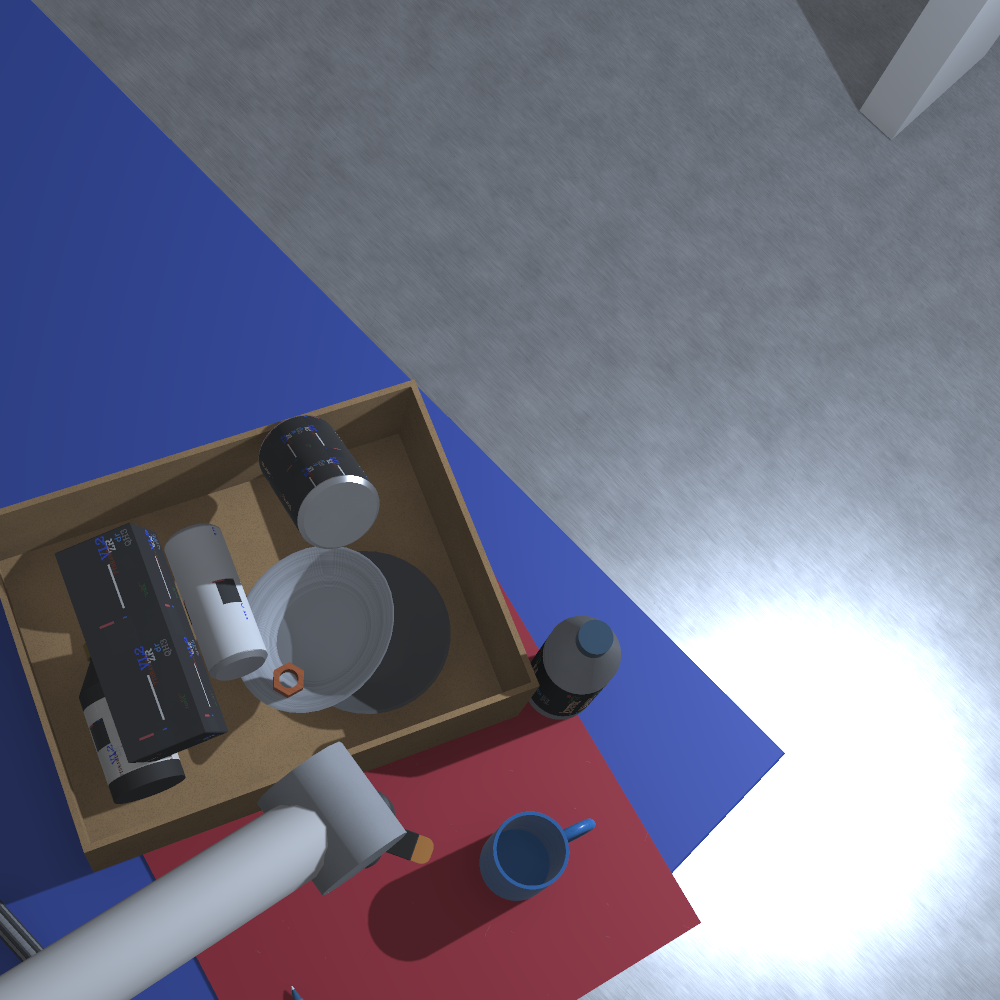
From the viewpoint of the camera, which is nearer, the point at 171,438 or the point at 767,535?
the point at 171,438

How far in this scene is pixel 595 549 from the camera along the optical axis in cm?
248.6

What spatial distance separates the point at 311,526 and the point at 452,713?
0.198m

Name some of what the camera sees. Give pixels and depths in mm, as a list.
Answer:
- box [141,643]: 1447 mm
- can [215,602]: 1538 mm

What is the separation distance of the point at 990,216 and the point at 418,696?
156.6 centimetres

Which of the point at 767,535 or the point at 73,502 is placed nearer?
the point at 73,502

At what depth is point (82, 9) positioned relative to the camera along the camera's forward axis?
264.6cm

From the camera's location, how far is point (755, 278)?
105.01 inches

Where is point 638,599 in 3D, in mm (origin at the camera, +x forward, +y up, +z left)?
(2472, -139, -193)

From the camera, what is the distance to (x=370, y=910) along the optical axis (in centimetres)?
155.5

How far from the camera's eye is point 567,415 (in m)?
2.547

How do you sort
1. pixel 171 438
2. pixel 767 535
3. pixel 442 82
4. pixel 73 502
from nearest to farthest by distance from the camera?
pixel 73 502 < pixel 171 438 < pixel 767 535 < pixel 442 82

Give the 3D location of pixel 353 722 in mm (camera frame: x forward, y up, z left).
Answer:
(1605, -201, 133)

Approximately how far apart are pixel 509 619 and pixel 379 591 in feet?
0.389

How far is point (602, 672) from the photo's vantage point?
151.7cm

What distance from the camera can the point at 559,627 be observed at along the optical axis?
1.534 meters

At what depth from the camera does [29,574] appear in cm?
160.5

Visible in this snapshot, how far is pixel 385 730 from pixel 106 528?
31.7 centimetres
